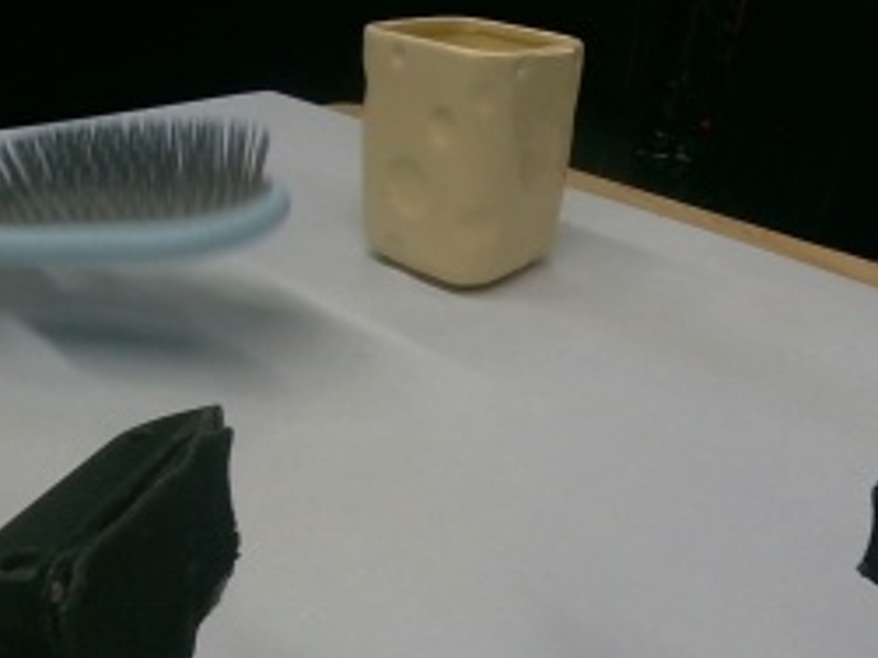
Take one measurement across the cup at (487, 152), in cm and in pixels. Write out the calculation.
Physical size: about 9.7 cm
Endpoints: (365, 152), (568, 152)
Size in the image = 568 - 365 = 203 px
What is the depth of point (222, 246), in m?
0.273
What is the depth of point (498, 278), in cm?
39.3
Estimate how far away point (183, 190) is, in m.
0.286
